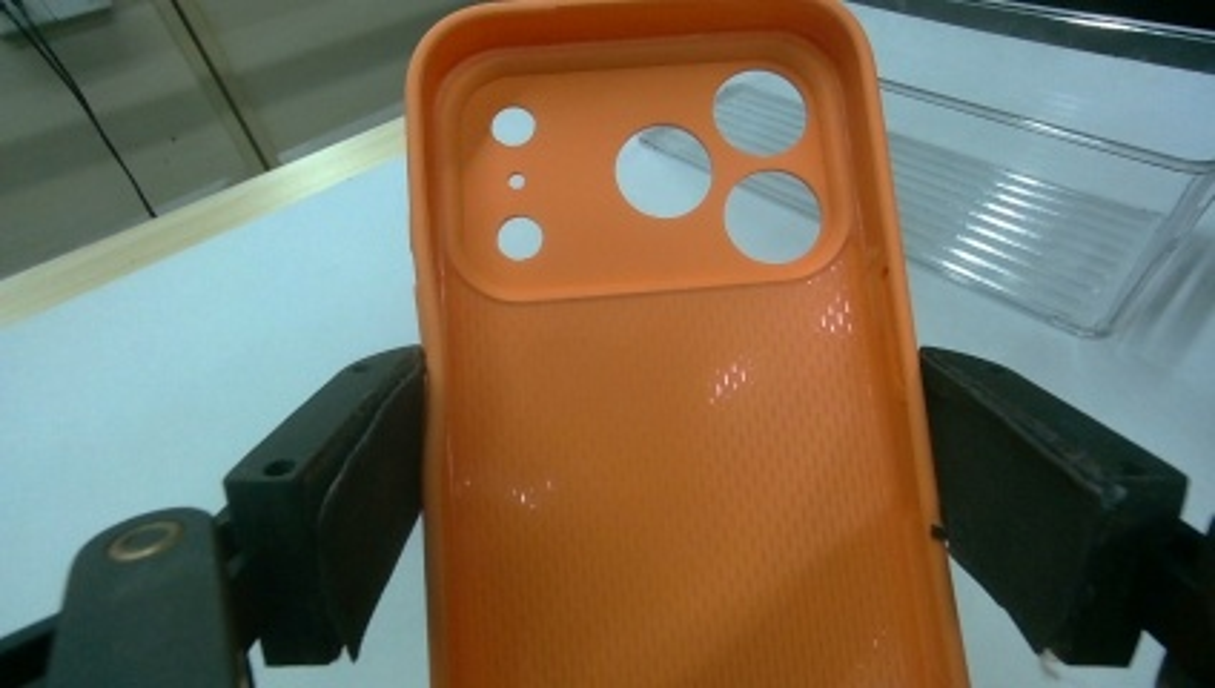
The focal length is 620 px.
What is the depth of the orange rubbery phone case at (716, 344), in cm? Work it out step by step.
Real span ~ 6.6 cm
Endpoints: (428, 358), (912, 335)
Span in pixels = sqrt((912 - 428)**2 + (358 - 335)**2) = 485 px
Distance = focal length * real span / span in pixels = 620 * 6.6 / 485 = 8.4 cm
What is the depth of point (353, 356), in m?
0.262
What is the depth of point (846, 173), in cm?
9.2
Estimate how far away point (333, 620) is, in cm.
6.3
